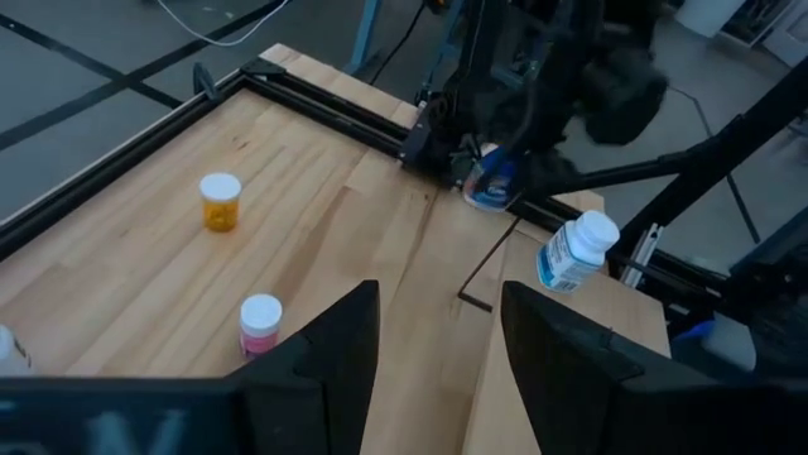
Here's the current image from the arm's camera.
the small white bottle seen at (571, 258) width ... 5.3 cm
measured distance the small white bottle seen at (571, 258) to the white cap seen at (261, 310) ... 30.4 cm
the small white bottle seen at (571, 258) observed depth ... 39.6 cm
the white cap seen at (261, 310) camera distance ... 39.6 cm
max dimension of the small white bottle seen at (571, 258) ... 9.3 cm
the white cap seen at (261, 310) width (real) ... 3.7 cm
